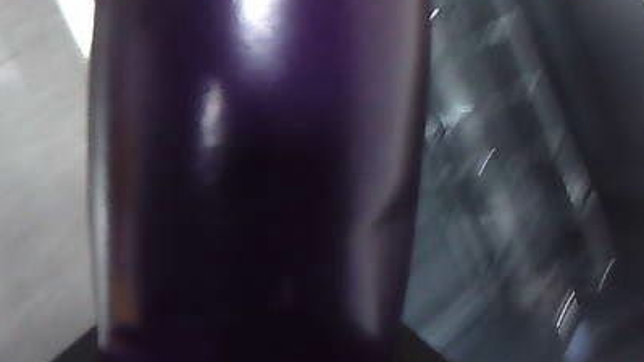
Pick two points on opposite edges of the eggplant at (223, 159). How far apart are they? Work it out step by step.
Physical size ≈ 3.7 cm
Opposite edges: (91, 159), (418, 159)
Apparent size = 418 - 91 = 327 px
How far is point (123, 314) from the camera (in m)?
0.08
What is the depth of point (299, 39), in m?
0.07
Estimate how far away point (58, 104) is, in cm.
26.7
